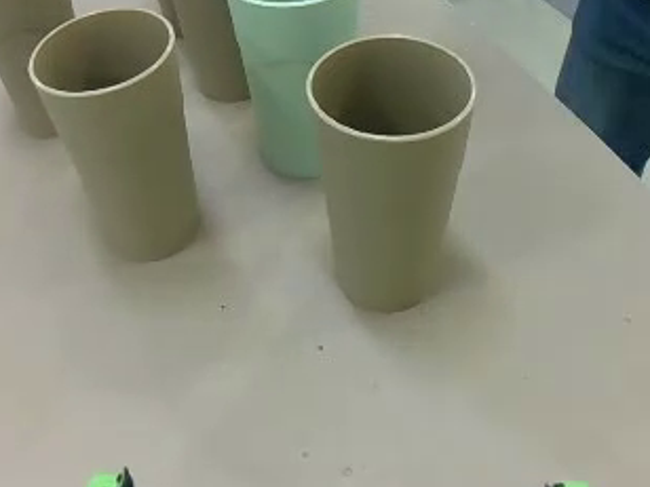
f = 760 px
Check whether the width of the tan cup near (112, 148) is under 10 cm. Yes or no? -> Yes.
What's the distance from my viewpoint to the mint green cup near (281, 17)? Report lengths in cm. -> 44.0 cm.
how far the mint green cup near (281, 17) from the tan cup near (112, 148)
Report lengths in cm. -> 12.8 cm.
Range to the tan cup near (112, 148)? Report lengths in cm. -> 43.2 cm.
